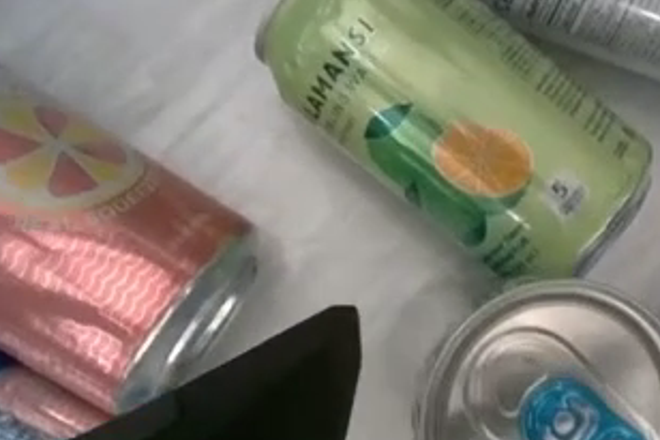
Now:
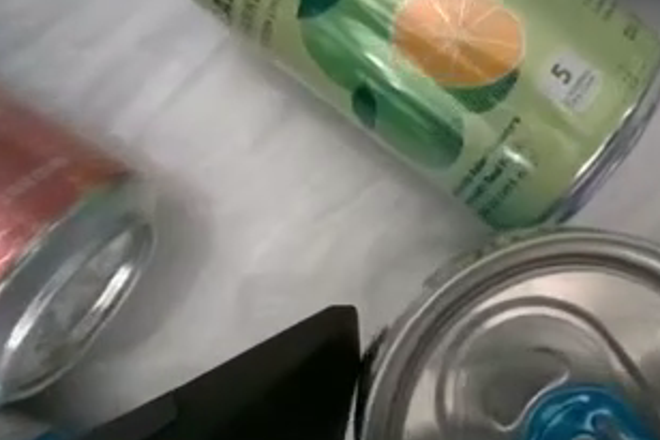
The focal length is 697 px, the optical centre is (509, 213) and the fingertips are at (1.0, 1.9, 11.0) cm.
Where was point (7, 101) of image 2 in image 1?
[161, 169]
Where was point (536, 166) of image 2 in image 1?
[547, 246]
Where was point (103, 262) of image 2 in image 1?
[225, 295]
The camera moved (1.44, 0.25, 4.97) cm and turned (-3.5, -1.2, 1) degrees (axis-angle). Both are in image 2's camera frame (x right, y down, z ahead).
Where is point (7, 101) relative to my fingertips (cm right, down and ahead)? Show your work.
In image 1: (161, 169)
Lens distortion: small
Without the rotation = (161, 169) rotated by (3.5, 1.2, -1) degrees = (176, 133)
Shift in x = 176 - 7 = 169 px
Pixels from centre = 176 - 509 = -333 px
Depth = (focal length * move right - pixels from centre * move ahead) / shift = (697 * 1.44 - (-333) * 4.97) / 169 = (1003.68 - (-1655.01)) / 169 = 2658.69 / 169 = 15.7 cm
Right of the camera ≈ -11.5 cm
Down from the camera ≈ -2.6 cm
From the fingertips = (right, down, depth) - fingertips = (-11.5, -2.6, 15.7) - (1.0, 1.9, 11.0) = (-12.5, -4.5, 4.7) cm
Is that point where the fingertips would close? no
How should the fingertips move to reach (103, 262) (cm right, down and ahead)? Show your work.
In image 1: (225, 295)
Lens distortion: small
Without the rotation = (225, 295) rotated by (3.5, 1.2, -1) degrees = (244, 256)
Shift in x = 244 - 103 = 141 px
Pixels from centre = 244 - 509 = -265 px
Depth = (focal length * move right - pixels from centre * move ahead) / shift = (697 * 1.44 - (-265) * 4.97) / 141 = (1003.68 - (-1317.05)) / 141 = 2320.73 / 141 = 16.5 cm
Right of the camera = (x - centre x) * depth / focal length = (103 - 509) * 16.5 / 697 = -9.6 cm
Down from the camera = (y - centre y) * depth / focal length = (262 - 213) * 16.5 / 697 = 1.2 cm
From the fingertips = (right, down, depth) - fingertips = (-9.6, 1.2, 16.5) - (1.0, 1.9, 11.0) = (-10.6, -0.7, 5.5) cm
Is that point where the fingertips would close? no
